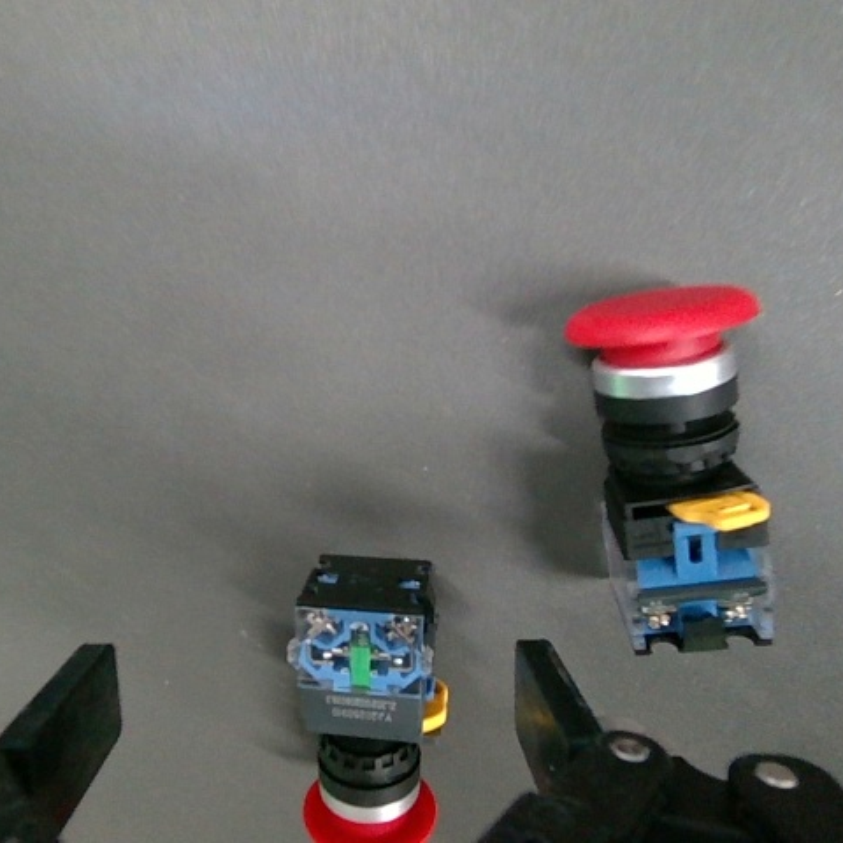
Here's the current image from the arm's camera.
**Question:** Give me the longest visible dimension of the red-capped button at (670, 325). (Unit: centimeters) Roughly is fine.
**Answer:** roughly 3 cm

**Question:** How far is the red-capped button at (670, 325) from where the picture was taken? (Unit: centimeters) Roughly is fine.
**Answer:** roughly 13 cm

